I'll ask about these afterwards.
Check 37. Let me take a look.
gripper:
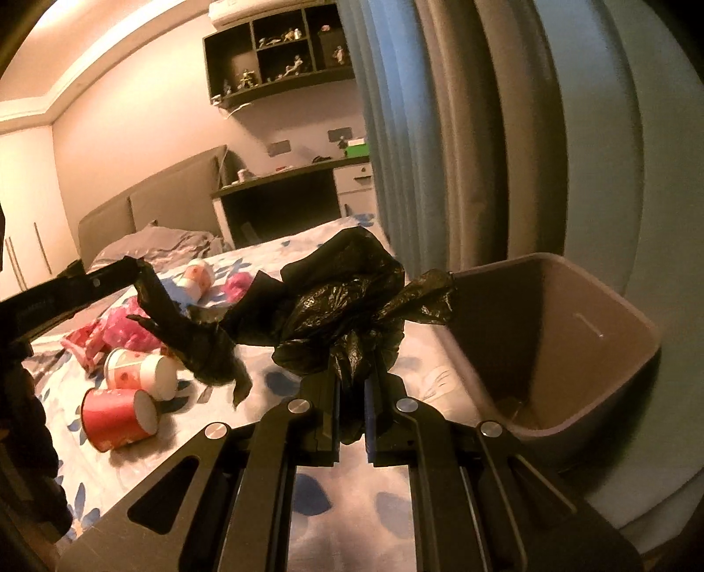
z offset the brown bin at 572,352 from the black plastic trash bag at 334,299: 17.5 centimeters.
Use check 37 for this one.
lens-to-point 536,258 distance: 32.7 centimeters.
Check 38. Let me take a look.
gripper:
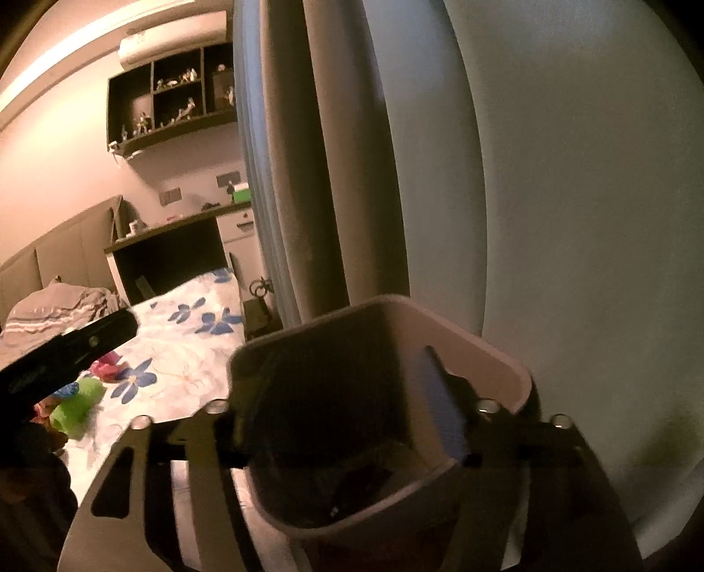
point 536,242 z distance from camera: 15.8 centimeters.
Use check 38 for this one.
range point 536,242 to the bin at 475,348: 12.6 centimeters.
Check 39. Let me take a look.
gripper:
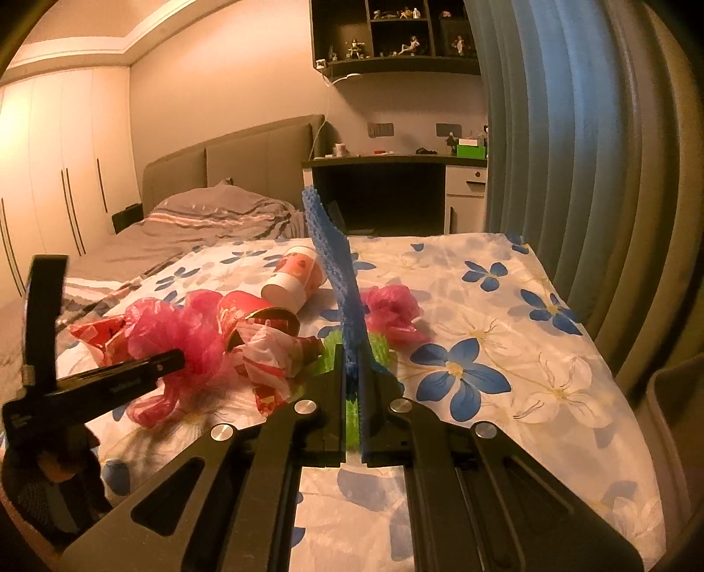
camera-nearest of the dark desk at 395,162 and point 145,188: The dark desk at 395,162.
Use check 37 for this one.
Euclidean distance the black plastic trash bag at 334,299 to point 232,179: 199.0 centimeters.
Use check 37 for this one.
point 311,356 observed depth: 11.7 centimeters.
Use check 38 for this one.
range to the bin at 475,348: 24.4 centimeters.
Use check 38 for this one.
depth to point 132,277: 129.9 centimeters.
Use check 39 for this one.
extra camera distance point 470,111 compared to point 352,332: 130.9 centimeters.
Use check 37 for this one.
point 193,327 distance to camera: 17.6 centimeters.
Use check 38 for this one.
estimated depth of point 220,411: 7.1 centimeters.
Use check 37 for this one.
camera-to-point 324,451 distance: 6.7 centimeters.
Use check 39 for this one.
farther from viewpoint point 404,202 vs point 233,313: Point 404,202.
